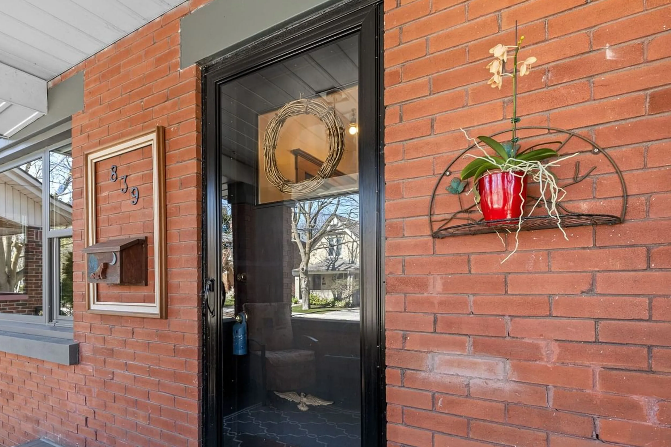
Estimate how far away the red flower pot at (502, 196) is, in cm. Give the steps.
Endpoints: (477, 190), (527, 190)
Actual span ≈ 15.0 cm
Span in the image = 527 - 477 = 50 px
Focal length ≈ 390 px
Distance = focal length * actual span / span in the image = 390 * 15.0 / 50 = 117.0 cm
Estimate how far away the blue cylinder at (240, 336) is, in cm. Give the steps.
Endpoints: (239, 313), (240, 355)
Actual span ≈ 22.8 cm
Span in the image = sqrt((240 - 239)^2 + (355 - 313)^2) = 42 px
Distance = focal length * actual span / span in the image = 390 * 22.8 / 42 = 211.7 cm
